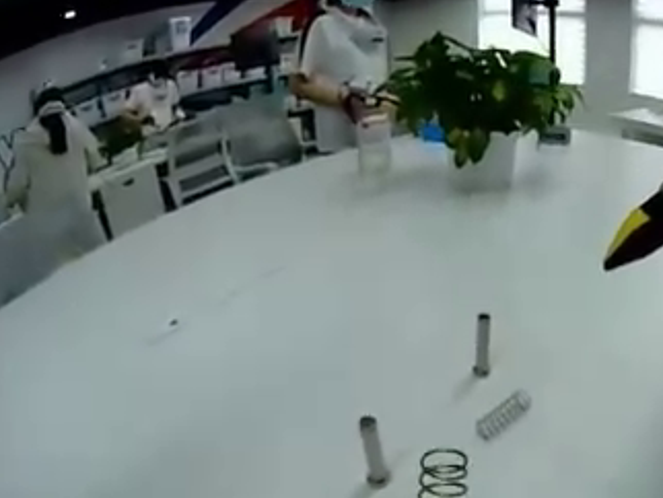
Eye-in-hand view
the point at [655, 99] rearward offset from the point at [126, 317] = 336.4 cm
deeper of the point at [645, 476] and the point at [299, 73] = the point at [299, 73]
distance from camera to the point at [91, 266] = 88.8 cm
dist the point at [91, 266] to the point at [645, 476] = 103.1 cm
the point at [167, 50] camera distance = 499.4 cm
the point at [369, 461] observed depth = 25.6 cm
